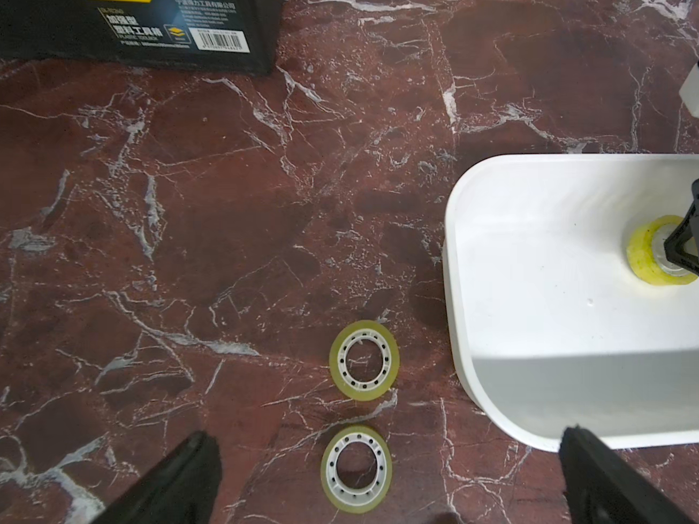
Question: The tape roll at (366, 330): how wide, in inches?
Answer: 2

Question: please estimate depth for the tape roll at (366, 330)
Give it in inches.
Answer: 10

